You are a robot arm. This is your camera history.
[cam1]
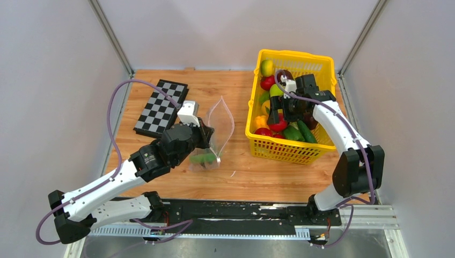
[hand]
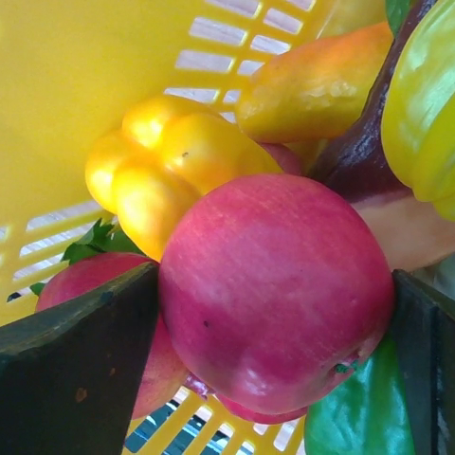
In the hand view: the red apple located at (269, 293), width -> 7.0 cm
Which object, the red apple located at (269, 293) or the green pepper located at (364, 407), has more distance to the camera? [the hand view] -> The green pepper
